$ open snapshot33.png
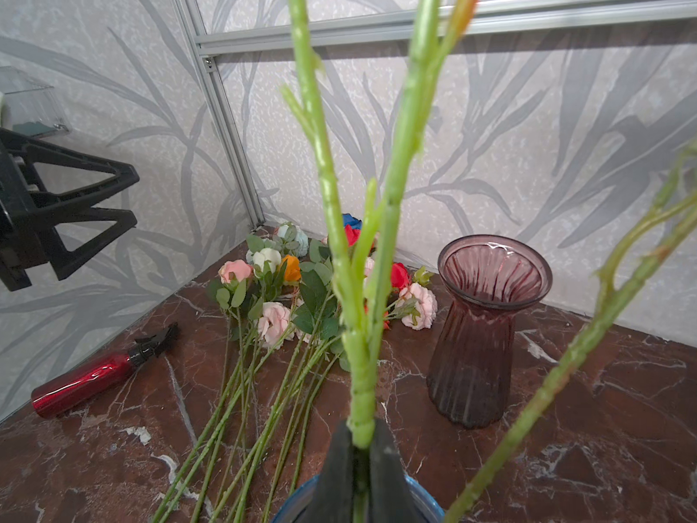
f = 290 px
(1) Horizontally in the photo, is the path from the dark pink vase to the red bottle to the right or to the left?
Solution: Left
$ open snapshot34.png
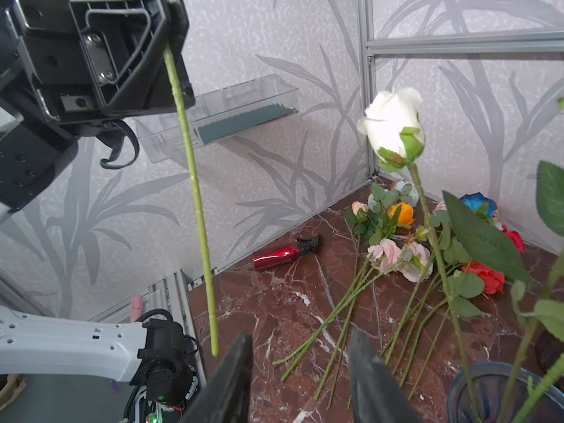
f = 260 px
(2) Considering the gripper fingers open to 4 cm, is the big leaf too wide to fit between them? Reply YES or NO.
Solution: NO
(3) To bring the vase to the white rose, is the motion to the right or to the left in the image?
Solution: Left
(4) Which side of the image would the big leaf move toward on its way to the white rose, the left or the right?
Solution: Left
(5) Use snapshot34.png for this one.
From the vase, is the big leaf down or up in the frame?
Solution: Up
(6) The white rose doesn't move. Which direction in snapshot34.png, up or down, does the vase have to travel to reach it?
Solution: Up
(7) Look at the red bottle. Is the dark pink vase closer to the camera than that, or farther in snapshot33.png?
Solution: Closer
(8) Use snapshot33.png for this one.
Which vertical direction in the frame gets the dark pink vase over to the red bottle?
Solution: Down
